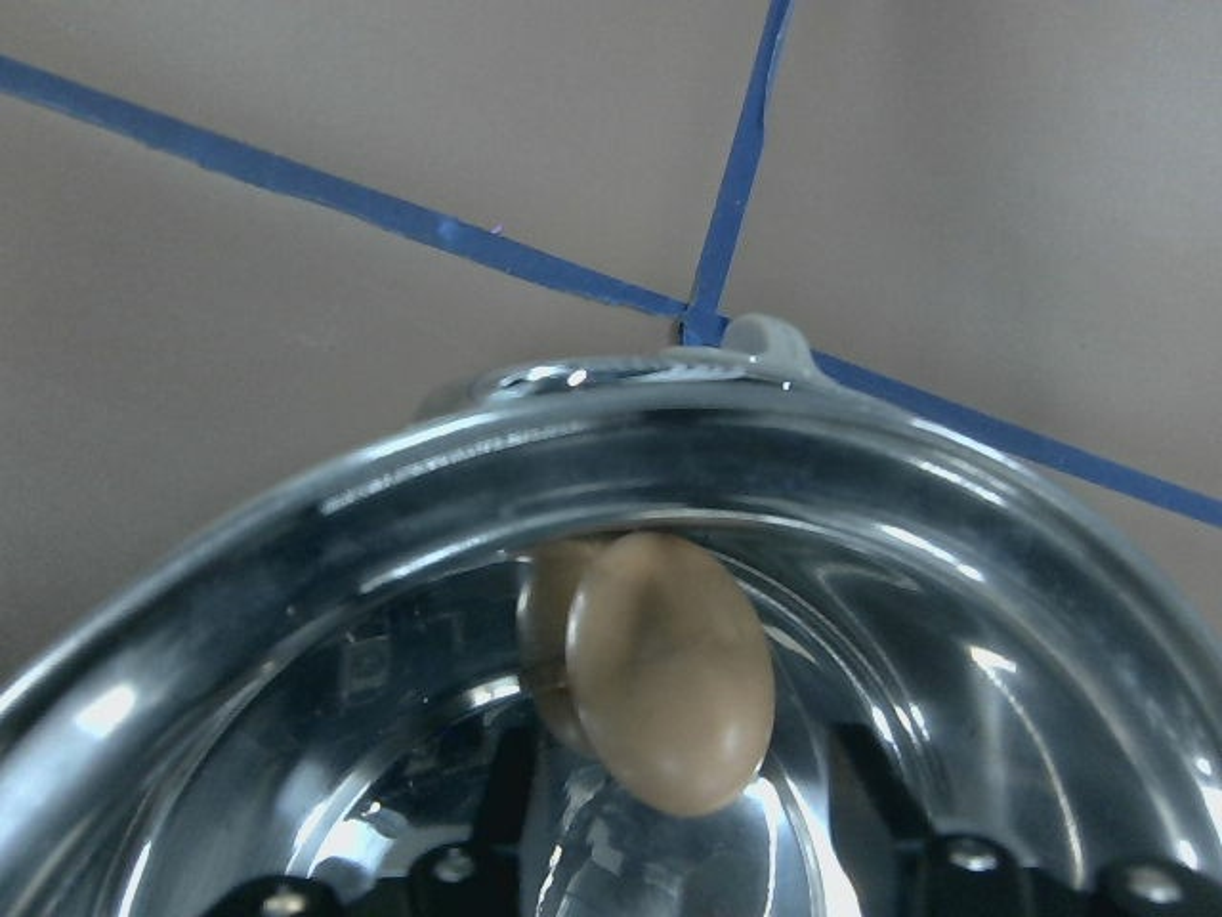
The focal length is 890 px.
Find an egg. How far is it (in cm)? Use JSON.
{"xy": [669, 660], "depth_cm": 16.8}
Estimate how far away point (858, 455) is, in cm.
13.7
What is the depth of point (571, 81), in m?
0.260
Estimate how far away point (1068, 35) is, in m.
0.316
